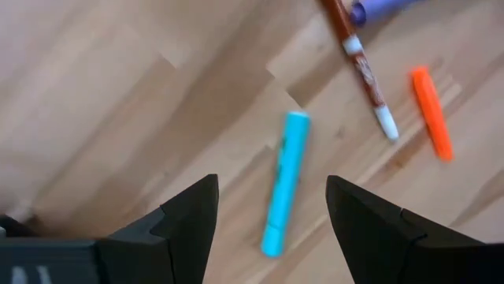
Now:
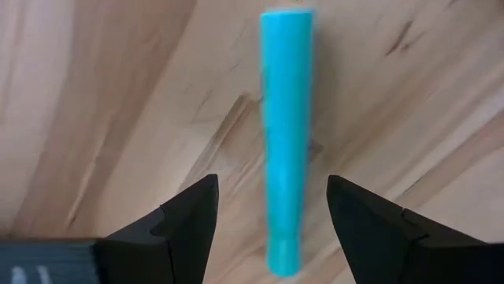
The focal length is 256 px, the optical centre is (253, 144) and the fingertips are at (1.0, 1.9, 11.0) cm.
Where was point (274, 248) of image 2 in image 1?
[268, 236]
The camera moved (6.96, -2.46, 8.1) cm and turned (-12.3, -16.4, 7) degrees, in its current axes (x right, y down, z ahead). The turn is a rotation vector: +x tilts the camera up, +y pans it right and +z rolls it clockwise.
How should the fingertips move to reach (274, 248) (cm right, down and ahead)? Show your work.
In image 1: (268, 236)
Lens distortion: small
With the camera's turn undone = (268, 236) rotated by (12.3, 16.4, -7) degrees = (350, 174)
Disparity in x = 350 - 274 = 76 px
Pixels from centre = 350 - 253 = 97 px
Depth = (focal length · move right - pixels from centre · move ahead) / disparity = (256 · 6.96 - 97 · 8.1) / 76 = (1781.76 - 785.7) / 76 = 996.06 / 76 = 13.1 cm
Right of the camera = (x - centre x) · depth / focal length = (274 - 253) · 13.1 / 256 = 1.1 cm
Down from the camera = (y - centre y) · depth / focal length = (248 - 144) · 13.1 / 256 = 5.3 cm
Offset = (right, down, depth) - fingertips = (1.1, 5.3, 13.1) - (1.0, 1.9, 11.0) = (0.1, 3.4, 2.1) cm
If I closed now, would that point be between the fingertips? no
